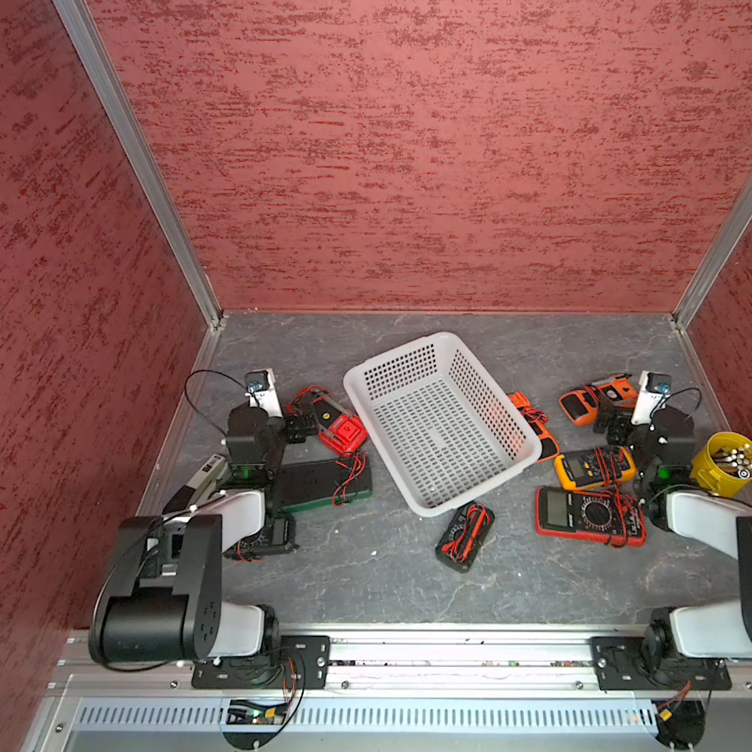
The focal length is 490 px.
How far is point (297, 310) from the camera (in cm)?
126.1
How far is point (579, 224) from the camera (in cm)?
106.6
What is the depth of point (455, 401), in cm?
105.5
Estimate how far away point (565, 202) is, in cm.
102.9
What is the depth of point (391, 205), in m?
1.03
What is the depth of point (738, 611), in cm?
51.5
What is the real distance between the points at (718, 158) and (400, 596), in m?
1.00
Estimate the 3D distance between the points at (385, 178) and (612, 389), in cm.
64.6
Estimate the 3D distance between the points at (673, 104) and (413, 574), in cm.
94.2
